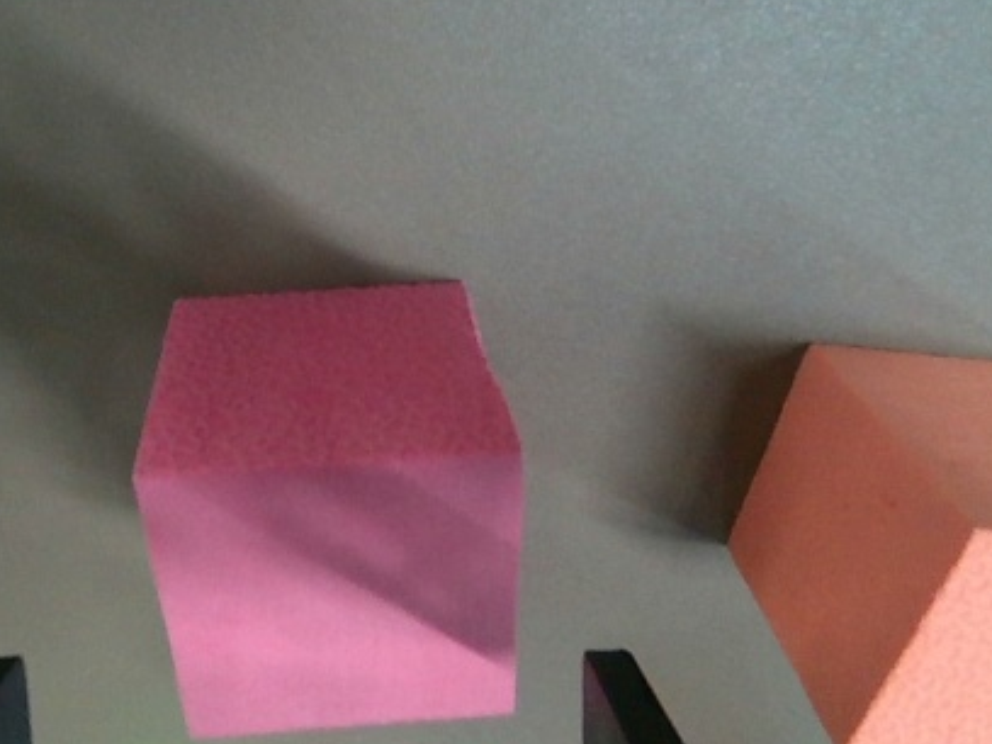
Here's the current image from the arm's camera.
1. Because of the magenta cube at column 329, row 470, which side of the frame is the safe lane, left or right?
(A) left (B) right
B
2. If my eyes are on the magenta cube at column 329, row 470 and I'm where the camera is, should I glance left or right to spot the orange block at column 939, row 526?
(A) left (B) right
B
